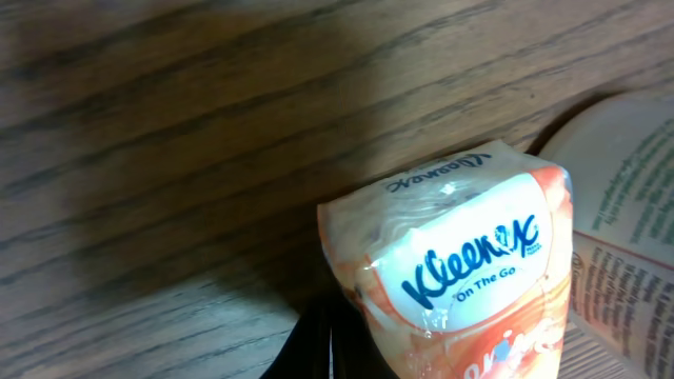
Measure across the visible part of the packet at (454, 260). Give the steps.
Real size ≈ 5.1 cm
Edge pixels: (328, 260), (570, 260)
Size in pixels = 570 - 328 = 242 px
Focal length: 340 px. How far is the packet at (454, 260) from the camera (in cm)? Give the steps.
Depth = focal length * real size / size in pixels = 340 * 5.1 / 242 = 7.2 cm
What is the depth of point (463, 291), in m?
0.068
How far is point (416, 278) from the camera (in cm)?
6.7
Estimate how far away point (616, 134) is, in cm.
7.5
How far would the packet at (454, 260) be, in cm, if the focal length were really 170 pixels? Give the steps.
Depth = focal length * real size / size in pixels = 170 * 5.1 / 242 = 3.6 cm
